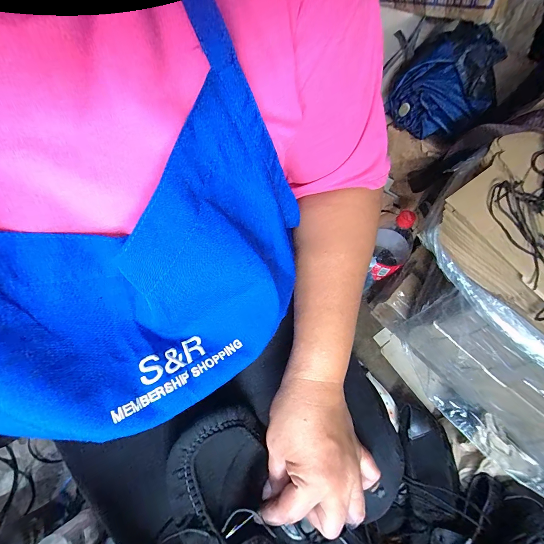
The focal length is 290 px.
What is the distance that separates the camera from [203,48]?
13.8cm

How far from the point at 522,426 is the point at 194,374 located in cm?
55.2

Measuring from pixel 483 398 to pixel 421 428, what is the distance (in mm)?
190

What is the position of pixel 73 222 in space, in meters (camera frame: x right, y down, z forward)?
(-0.103, -0.026, 0.153)

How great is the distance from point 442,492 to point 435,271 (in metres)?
0.40

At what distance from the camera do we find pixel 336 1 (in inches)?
6.48

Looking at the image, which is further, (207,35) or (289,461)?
(289,461)

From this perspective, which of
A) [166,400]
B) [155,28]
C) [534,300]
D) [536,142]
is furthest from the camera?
[536,142]

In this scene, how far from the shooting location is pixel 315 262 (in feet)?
0.87

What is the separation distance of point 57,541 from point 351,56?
2.621 ft

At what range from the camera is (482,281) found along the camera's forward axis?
0.36m

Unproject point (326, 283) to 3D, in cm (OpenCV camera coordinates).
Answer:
(4.8, 1.0, 26.0)

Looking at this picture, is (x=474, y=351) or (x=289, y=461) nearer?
(x=289, y=461)

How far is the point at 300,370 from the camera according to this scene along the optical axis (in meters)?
0.25

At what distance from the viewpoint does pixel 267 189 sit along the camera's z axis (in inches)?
7.56

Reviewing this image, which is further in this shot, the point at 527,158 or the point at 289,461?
the point at 527,158

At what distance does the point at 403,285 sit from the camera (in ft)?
1.89

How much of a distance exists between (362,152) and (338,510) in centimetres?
28.6

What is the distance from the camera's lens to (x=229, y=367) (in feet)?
0.64

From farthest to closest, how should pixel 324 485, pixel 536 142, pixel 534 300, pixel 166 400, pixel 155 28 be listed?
pixel 536 142 > pixel 534 300 > pixel 324 485 > pixel 166 400 > pixel 155 28

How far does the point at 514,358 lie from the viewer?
1.234ft

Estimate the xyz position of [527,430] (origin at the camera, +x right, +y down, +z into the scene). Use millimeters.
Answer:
(400, 248, 458)

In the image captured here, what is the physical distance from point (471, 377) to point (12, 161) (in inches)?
23.32
